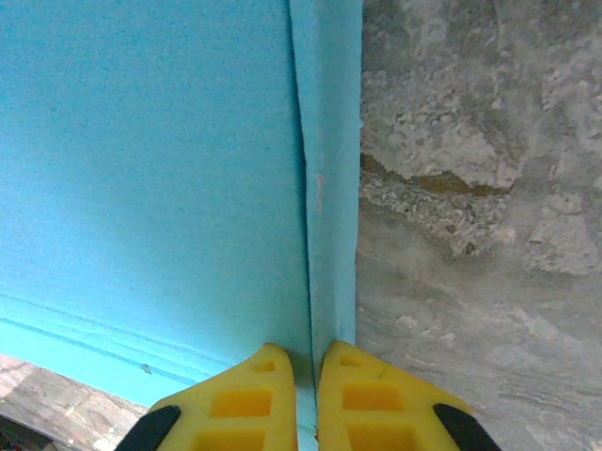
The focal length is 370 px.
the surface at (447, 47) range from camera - 6.8 cm.
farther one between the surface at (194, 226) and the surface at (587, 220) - The surface at (194, 226).
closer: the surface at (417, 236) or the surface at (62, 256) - The surface at (417, 236).
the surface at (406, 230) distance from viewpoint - 9.1 cm.
